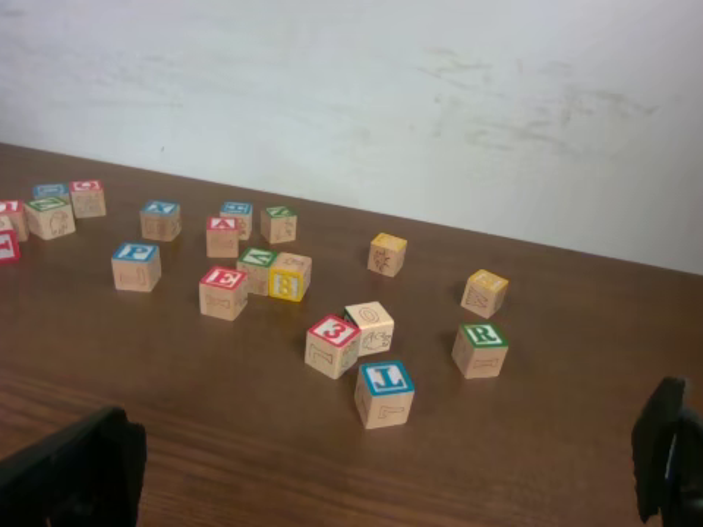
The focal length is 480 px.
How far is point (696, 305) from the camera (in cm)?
53.8
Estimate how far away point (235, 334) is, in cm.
38.0
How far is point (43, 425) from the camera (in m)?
0.283
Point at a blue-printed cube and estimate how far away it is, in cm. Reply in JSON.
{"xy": [134, 262], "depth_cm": 39.6}
